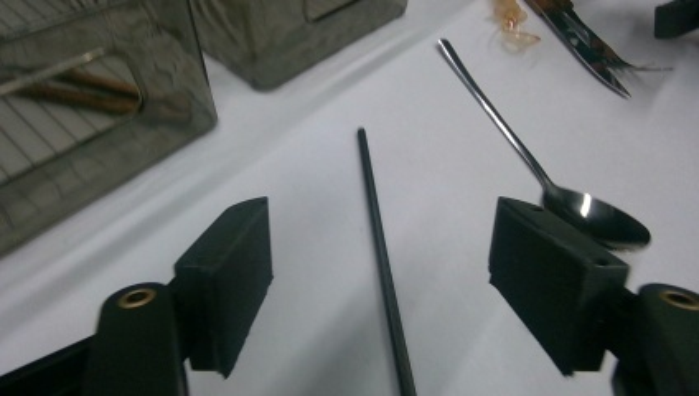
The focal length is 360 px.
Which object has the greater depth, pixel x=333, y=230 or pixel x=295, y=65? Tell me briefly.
Pixel x=295, y=65 is the farther one.
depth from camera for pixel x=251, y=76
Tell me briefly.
Close to 21.0 centimetres.
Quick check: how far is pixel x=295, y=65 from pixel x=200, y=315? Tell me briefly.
roughly 18.3 centimetres
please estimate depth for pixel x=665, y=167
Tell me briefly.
Its depth is about 21.5 centimetres.
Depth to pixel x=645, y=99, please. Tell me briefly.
About 25.1 centimetres.
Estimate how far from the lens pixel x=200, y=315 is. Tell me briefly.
Approximately 6.7 centimetres.
